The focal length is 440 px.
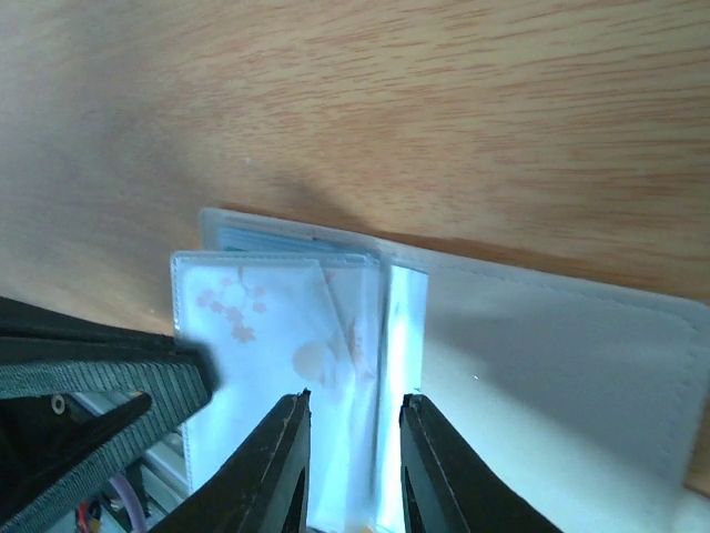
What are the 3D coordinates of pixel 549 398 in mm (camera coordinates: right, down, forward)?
(46, 32, 102)

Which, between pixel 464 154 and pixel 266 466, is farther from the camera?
pixel 464 154

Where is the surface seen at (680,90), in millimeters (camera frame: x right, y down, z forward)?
(57, -30, 75)

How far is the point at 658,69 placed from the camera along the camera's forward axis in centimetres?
7.6

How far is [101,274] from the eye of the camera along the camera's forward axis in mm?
258

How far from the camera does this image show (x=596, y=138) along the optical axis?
85mm

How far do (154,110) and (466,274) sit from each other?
0.149m

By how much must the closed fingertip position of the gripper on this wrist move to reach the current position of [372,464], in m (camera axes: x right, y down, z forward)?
(0.006, 0.031, 0.045)

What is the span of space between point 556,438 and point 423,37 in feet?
0.328

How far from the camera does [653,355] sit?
0.086 m

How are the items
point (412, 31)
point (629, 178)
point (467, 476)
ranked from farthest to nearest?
point (412, 31)
point (629, 178)
point (467, 476)

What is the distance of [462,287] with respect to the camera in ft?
0.356

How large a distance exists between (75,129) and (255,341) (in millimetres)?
186

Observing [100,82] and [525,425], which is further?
[100,82]

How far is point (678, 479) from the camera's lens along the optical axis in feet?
0.292

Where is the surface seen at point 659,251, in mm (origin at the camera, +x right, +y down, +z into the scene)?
(59, -2, 83)

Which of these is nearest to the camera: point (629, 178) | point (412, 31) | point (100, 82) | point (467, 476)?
point (467, 476)

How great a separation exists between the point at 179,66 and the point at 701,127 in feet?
0.532

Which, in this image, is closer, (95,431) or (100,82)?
(95,431)

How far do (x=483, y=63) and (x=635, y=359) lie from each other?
0.230 ft

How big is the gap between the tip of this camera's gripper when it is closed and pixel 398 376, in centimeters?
3.4

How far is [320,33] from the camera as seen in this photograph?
12.0 centimetres

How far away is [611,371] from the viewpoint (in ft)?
0.301

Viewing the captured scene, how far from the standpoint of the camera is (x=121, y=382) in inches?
4.50

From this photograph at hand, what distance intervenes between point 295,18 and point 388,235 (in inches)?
2.68

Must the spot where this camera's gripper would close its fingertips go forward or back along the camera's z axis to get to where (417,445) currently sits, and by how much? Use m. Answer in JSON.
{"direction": "back", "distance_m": 0.020}

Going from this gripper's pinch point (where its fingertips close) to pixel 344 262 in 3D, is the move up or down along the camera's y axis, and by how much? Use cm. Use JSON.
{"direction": "up", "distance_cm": 3.4}
